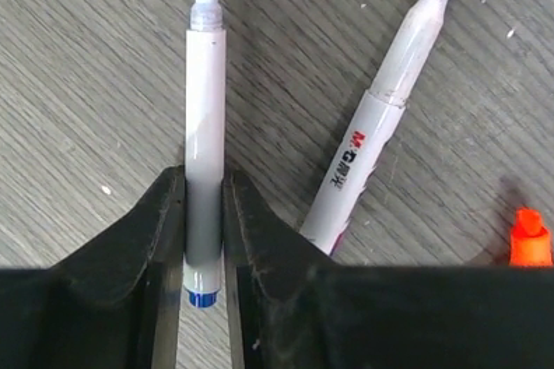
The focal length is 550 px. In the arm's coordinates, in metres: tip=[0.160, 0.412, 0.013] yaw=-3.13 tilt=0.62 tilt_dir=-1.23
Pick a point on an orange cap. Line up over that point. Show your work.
Orange cap: at (532, 242)
Going straight down, the gripper lands at: (203, 180)
Gap right in the picture ≈ 0.080 m
Gap up in the picture ≈ -0.003 m
Picture right, in the arm's axes = (cos(yaw), sin(yaw)) = (cos(-3.13), sin(-3.13)) = (-1.000, -0.012)
Picture up, in the arm's axes = (-sin(yaw), cos(yaw)) = (0.012, -1.000)
Move = gap right * picture right + gap up * picture up = 0.080 * (-1.000, -0.012) + (-0.003) * (0.012, -1.000) = (-0.080, 0.002) m
Target = tip + move = (0.160, 0.412) + (-0.080, 0.002) = (0.080, 0.414) m
Length of the move = sqrt((-0.080)^2 + 0.002^2) = 0.080 m
Lined up to begin with (within 0.02 m)? 0.080 >= 0.02, so no
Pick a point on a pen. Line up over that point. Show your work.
Pen: at (382, 105)
Going straight down, the gripper lands at: (203, 180)
Gap right in the picture ≈ 0.044 m
Gap up in the picture ≈ 0.026 m
Picture right, in the arm's axes = (cos(yaw), sin(yaw)) = (cos(-3.13), sin(-3.13)) = (-1.000, -0.012)
Picture up, in the arm's axes = (-sin(yaw), cos(yaw)) = (0.012, -1.000)
Move = gap right * picture right + gap up * picture up = 0.044 * (-1.000, -0.012) + 0.026 * (0.012, -1.000) = (-0.044, -0.027) m
Target = tip + move = (0.160, 0.412) + (-0.044, -0.027) = (0.116, 0.385) m
Length of the move = sqrt((-0.044)^2 + (-0.027)^2) = 0.052 m
Lined up to begin with (within 0.02 m)? 0.052 >= 0.02, so no
